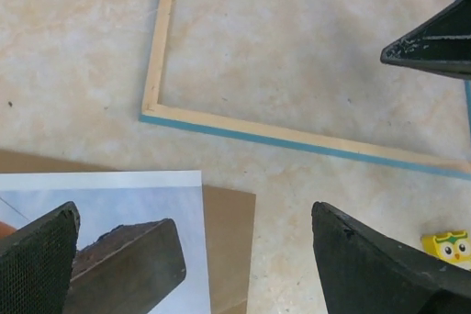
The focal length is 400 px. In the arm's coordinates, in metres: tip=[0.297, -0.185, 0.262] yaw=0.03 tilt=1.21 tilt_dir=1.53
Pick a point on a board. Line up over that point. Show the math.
Board: pixel (231, 244)
Going straight down, the gripper lands at: (145, 264)
Gap right in the image ≈ 0.086 m
Gap up in the image ≈ 0.021 m
Image right, in the arm's axes = (cos(yaw), sin(yaw)) = (cos(0.03), sin(0.03)) = (1.000, 0.030)
Image up, in the arm's axes = (-sin(yaw), cos(yaw)) = (-0.030, 1.000)
Move = gap right × image right + gap up × image up = 0.086 × (1.000, 0.030) + 0.021 × (-0.030, 1.000) = (0.085, 0.024) m
Target = tip + move = (0.297, -0.185) + (0.085, 0.024) = (0.382, -0.161) m
Distance to move = √(0.085² + 0.024²) = 0.088 m
Lined up before moving (within 0.02 m)? 0.088 ≥ 0.02, so no
